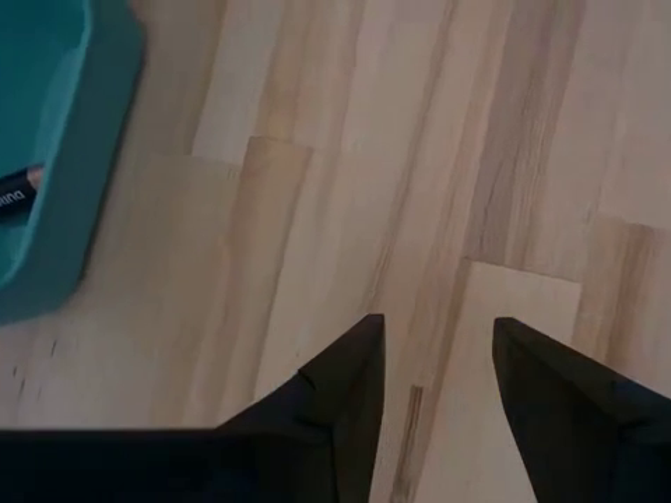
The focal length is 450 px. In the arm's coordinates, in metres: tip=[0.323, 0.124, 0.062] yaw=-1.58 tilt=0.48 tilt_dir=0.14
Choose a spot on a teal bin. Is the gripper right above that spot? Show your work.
Teal bin: at (16, 166)
Where the gripper would land: (437, 326)
Gap right in the picture ≈ -0.173 m
Gap up in the picture ≈ 0.066 m
Picture right, in the arm's axes = (cos(yaw), sin(yaw)) = (cos(-1.58), sin(-1.58)) = (-0.009, -1.000)
Picture up, in the arm's axes = (-sin(yaw), cos(yaw)) = (1.000, -0.009)
Move = gap right × picture right + gap up × picture up = -0.173 × (-0.009, -1.000) + 0.066 × (1.000, -0.009) = (0.068, 0.172) m
Goal = tip + move = (0.323, 0.124) + (0.068, 0.172) = (0.391, 0.296) m
Distance to move = √(0.068² + 0.172²) = 0.185 m
Lined up (within 0.02 m)? 0.185 ≥ 0.02, so no
